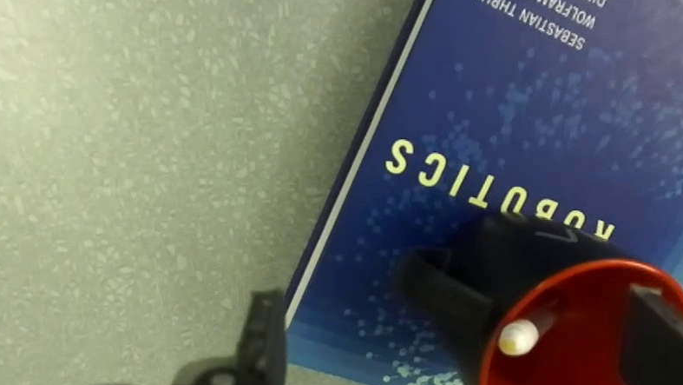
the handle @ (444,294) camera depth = 23.4 cm.
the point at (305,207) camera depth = 32.7 cm.
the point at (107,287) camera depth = 31.8 cm.
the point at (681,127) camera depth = 31.3 cm.
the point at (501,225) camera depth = 28.2 cm.
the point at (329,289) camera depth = 30.2 cm.
